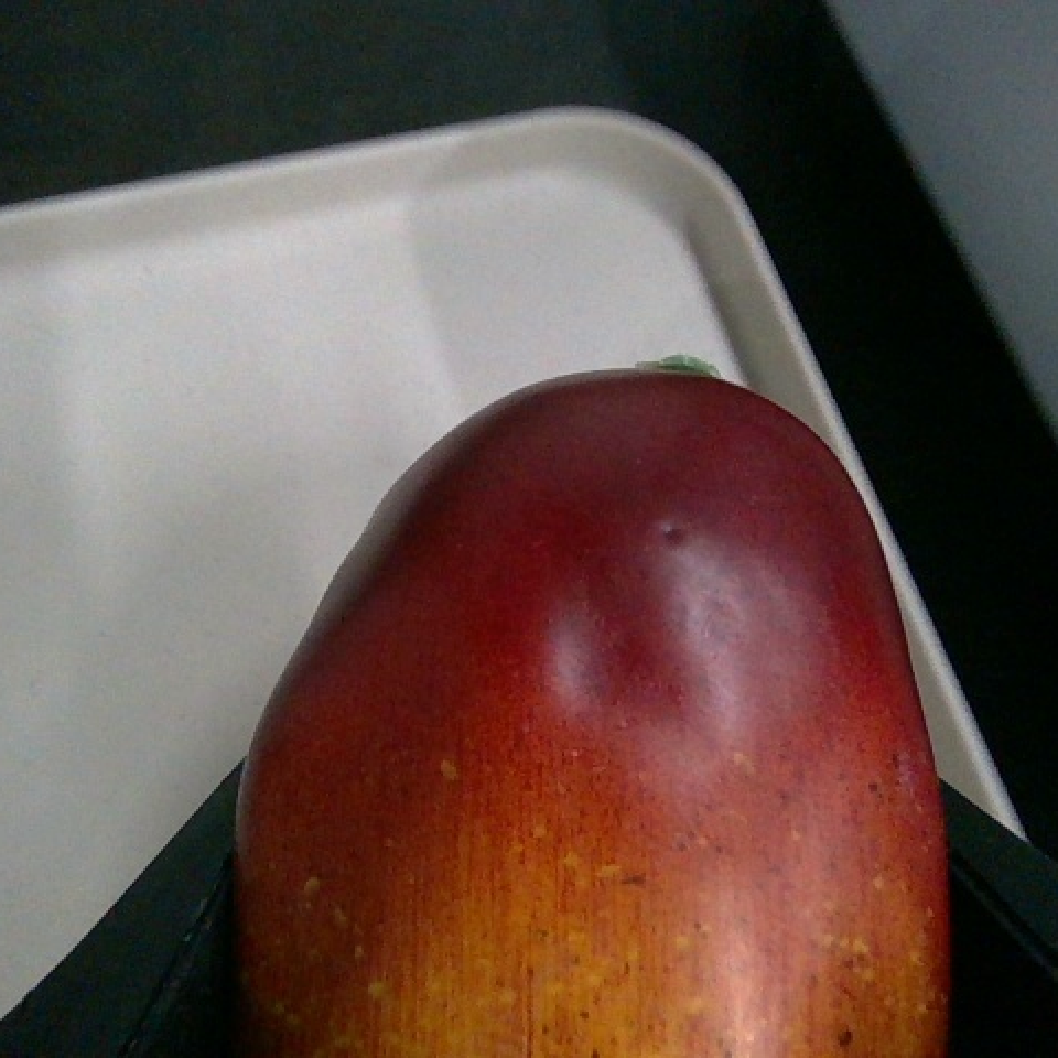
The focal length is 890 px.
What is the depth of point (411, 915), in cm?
6.1
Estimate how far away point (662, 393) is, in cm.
8.1
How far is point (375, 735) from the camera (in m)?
0.067
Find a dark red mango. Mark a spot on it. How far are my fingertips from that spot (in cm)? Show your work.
Where the fingertips would meet: pixel (550, 749), depth ≈ 10.0 cm
Dark red mango: pixel (596, 748), depth ≈ 6.4 cm
Ahead = object depth − fingertip depth = 6.4 − 10.0 = -3.6 cm
Right of the fingertips ≈ 0.0 cm
Down from the fingertips ≈ -0.8 cm
Straight-line distance = √(ahead² + right² + down²) = √((-3.6)² + 0.0² + (-0.8)²) = 3.7 cm
